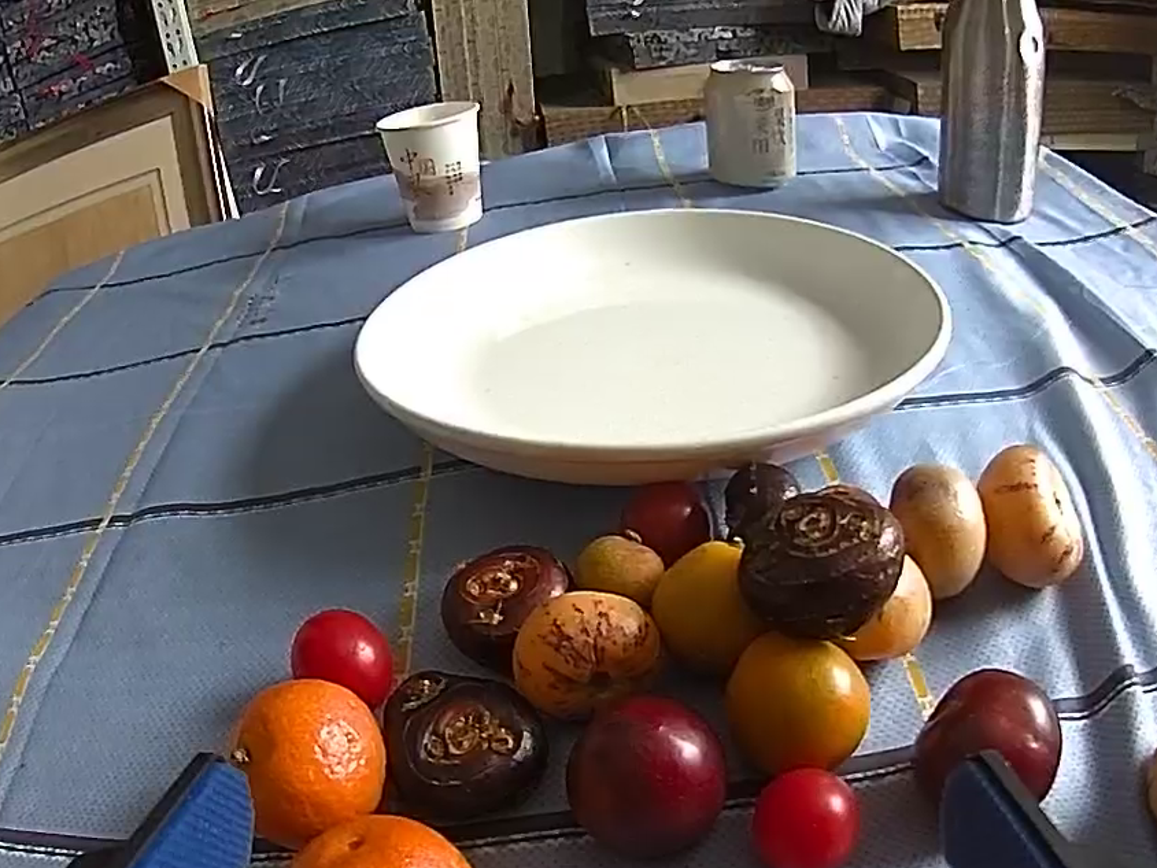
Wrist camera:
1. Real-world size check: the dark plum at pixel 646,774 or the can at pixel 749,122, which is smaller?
the dark plum
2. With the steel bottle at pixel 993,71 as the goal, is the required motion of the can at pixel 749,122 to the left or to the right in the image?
right
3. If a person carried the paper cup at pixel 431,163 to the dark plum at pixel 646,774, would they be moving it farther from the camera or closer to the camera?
closer
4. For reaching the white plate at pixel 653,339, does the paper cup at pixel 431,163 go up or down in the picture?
down
